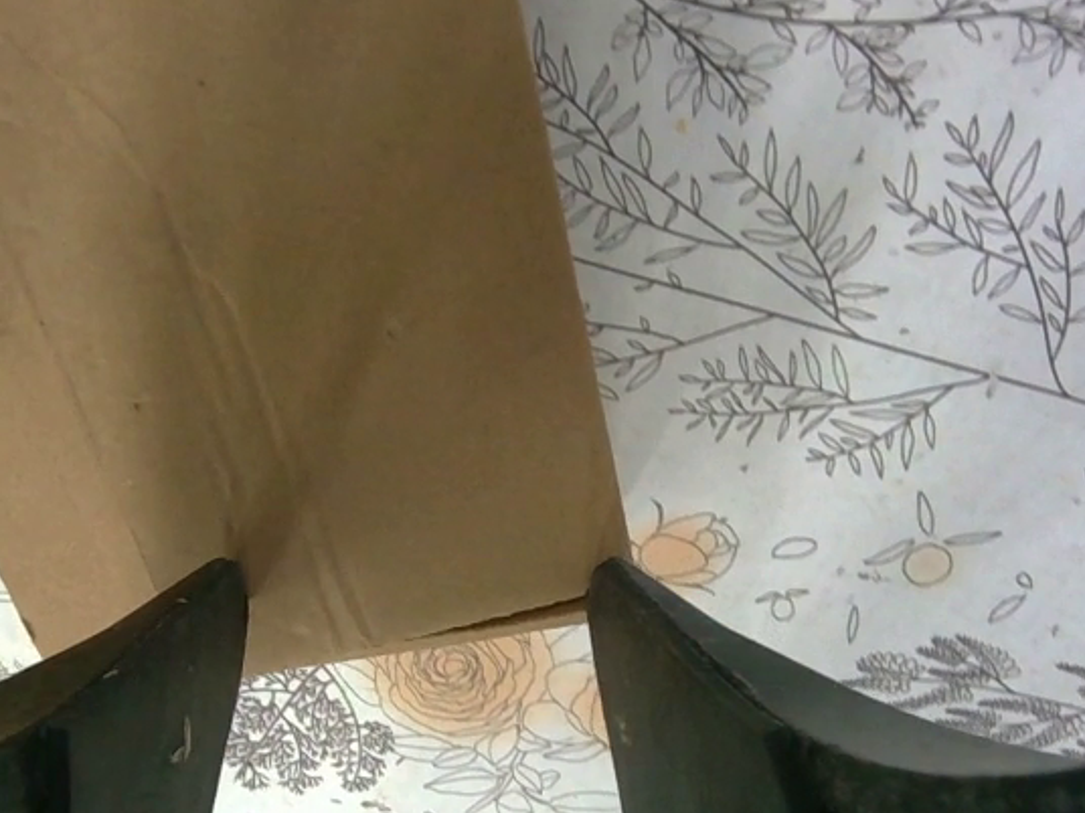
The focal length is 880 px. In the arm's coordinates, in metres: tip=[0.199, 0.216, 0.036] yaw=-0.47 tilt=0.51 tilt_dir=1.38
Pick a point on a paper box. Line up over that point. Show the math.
Paper box: pixel (183, 189)
Spot straight below the gripper: (419, 570)
Error right in the image ≈ -0.033 m
Error up in the image ≈ 0.064 m
Image right, in the arm's axes = (cos(yaw), sin(yaw)) = (cos(-0.47), sin(-0.47)) = (0.892, -0.453)
Image up, in the arm's axes = (-sin(yaw), cos(yaw)) = (0.453, 0.892)
Move = error right · image right + error up · image up = -0.033 · (0.892, -0.453) + 0.064 · (0.453, 0.892) = (0.000, 0.072) m
New position = tip + move = (0.199, 0.216) + (0.000, 0.072) = (0.199, 0.288) m
Length of the move = √(0.000² + 0.072²) = 0.072 m
Already lined up (within 0.02 m)? 0.072 ≥ 0.02, so no
